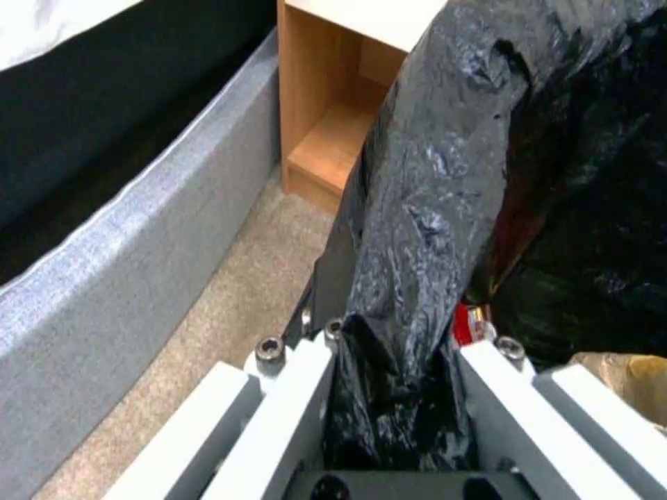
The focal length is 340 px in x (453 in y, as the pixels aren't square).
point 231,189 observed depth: 53.7 centimetres.
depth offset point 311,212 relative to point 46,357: 33.2 centimetres.
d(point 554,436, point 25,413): 45.4 centimetres.
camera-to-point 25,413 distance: 33.4 centimetres.
